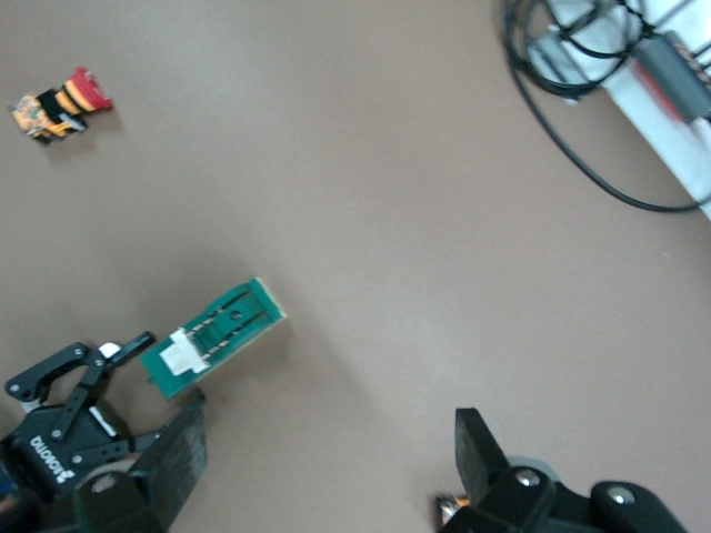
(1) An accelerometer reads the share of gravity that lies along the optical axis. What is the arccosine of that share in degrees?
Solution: 7
